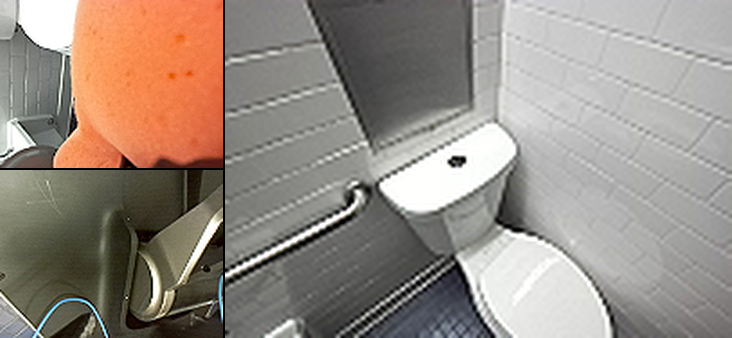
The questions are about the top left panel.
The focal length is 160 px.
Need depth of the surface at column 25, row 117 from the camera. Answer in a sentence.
The distance between the camera and the surface at column 25, row 117 comes out to 103.1 cm.

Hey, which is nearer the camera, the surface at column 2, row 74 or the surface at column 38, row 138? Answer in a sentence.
The nearer to the camera, of the surface at column 2, row 74 and the surface at column 38, row 138, is the surface at column 2, row 74.

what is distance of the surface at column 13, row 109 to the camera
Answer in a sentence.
From the viewpoint of this photo, the surface at column 13, row 109 is 95.7 cm away.

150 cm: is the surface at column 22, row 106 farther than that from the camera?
nope

